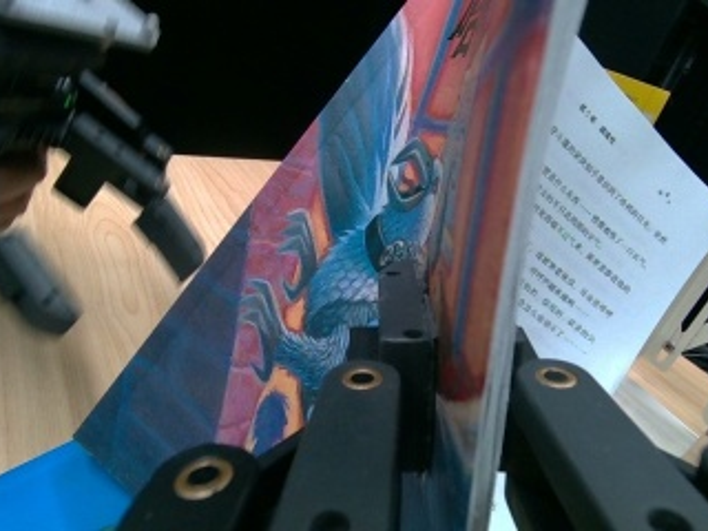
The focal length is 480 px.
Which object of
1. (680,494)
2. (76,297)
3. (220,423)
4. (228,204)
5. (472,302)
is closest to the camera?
(680,494)

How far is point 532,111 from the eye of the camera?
5.6cm

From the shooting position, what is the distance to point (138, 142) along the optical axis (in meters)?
0.26

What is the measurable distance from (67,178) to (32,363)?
0.10 m

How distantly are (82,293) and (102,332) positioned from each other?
4.3 centimetres

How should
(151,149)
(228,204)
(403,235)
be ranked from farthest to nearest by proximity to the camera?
1. (228,204)
2. (151,149)
3. (403,235)

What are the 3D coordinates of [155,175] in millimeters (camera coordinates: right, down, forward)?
(-101, -46, 254)

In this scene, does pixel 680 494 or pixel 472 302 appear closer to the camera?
pixel 680 494

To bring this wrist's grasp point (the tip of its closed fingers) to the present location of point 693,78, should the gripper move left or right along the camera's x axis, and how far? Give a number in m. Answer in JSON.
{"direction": "right", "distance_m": 1.179}

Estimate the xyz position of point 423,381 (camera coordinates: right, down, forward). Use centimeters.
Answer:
(1.2, 1.9, 7.8)

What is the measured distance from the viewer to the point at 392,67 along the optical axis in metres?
0.12

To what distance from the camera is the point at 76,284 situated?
1.092ft

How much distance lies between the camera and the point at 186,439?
0.602 feet

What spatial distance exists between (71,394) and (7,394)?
2.7 cm

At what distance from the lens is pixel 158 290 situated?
1.140 ft

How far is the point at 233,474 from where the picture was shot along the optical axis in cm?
5.5

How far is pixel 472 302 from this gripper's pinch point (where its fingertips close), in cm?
4.3

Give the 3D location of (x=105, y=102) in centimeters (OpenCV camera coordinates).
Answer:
(-12.4, -8.2, 25.0)

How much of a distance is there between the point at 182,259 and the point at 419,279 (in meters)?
0.20

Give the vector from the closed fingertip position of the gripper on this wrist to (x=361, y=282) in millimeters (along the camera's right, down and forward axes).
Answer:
(-15, -2, 28)

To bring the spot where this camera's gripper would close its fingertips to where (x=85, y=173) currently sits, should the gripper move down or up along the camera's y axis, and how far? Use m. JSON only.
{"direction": "up", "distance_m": 0.052}

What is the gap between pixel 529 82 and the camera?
0.06 meters

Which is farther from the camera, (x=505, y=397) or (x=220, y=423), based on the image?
(x=220, y=423)

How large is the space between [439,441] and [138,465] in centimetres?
16.0

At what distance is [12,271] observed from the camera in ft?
0.64

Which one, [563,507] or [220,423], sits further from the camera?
[220,423]

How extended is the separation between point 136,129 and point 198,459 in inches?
9.49
